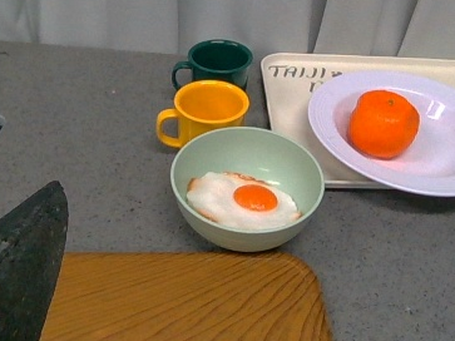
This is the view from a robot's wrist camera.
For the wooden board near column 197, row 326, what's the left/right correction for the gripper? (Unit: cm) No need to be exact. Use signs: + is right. -3
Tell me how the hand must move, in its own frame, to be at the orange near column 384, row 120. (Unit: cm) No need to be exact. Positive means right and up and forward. +16, -21, +37
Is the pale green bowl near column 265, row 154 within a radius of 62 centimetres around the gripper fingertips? yes
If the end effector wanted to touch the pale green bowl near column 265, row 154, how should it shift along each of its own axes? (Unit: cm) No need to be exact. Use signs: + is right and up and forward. +3, -22, +33
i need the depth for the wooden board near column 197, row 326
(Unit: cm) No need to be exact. 36
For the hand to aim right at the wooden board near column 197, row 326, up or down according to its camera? down
